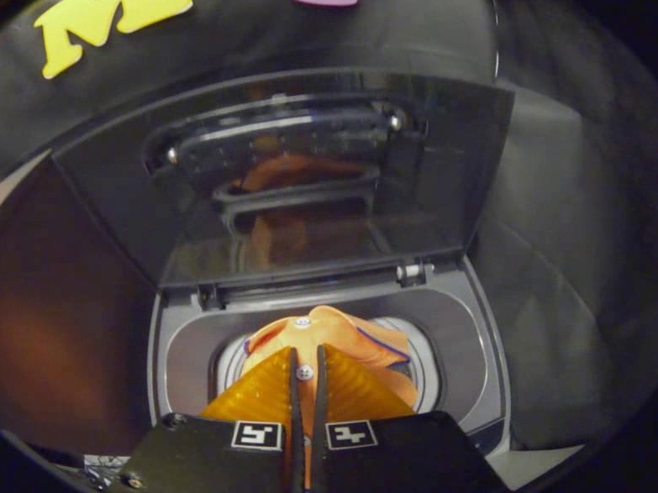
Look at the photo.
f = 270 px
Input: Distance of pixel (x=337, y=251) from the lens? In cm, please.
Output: 26.3 centimetres
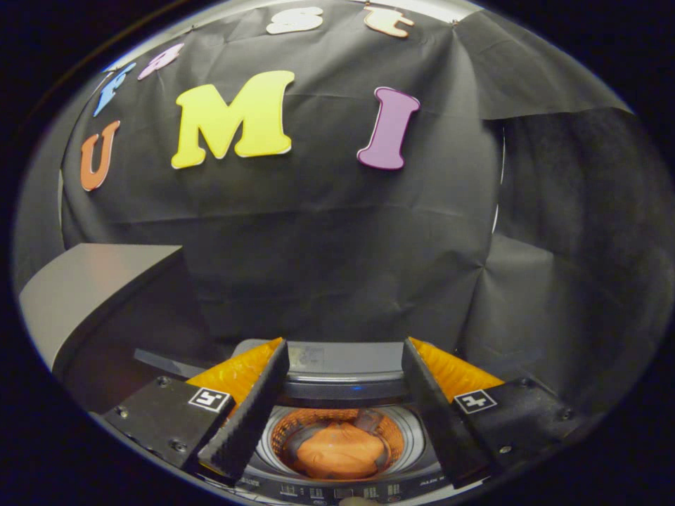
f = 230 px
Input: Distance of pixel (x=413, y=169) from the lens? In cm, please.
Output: 60.2 centimetres
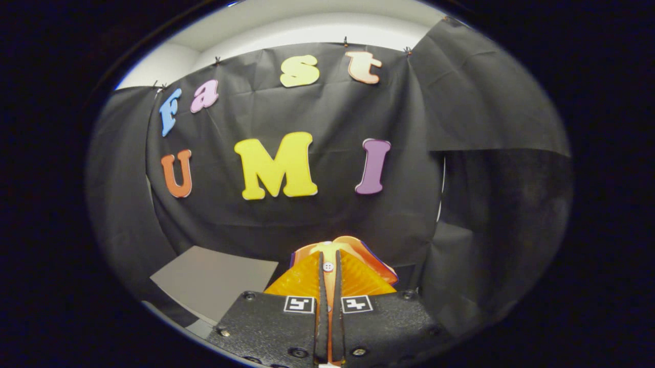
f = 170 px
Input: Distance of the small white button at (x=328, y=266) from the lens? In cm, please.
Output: 11.8 centimetres
